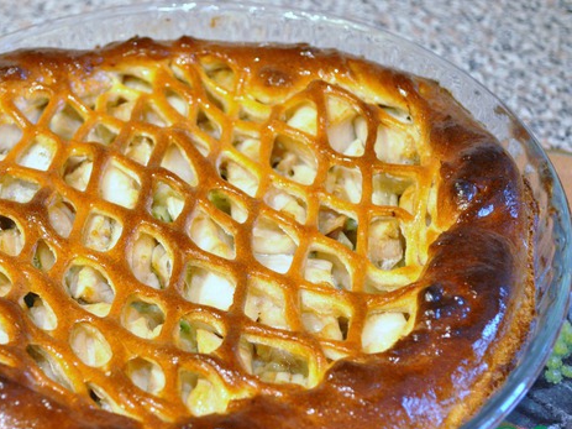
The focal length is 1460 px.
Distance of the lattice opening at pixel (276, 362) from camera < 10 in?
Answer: nope
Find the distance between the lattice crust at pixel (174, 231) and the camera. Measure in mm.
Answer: It's 523 mm away.
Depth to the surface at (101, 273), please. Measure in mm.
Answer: About 520 mm from the camera.
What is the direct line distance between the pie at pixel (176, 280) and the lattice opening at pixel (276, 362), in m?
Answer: ~0.045 m
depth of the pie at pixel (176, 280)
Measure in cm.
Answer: I'd estimate 50.6 cm.
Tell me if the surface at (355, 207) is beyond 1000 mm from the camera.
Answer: nope
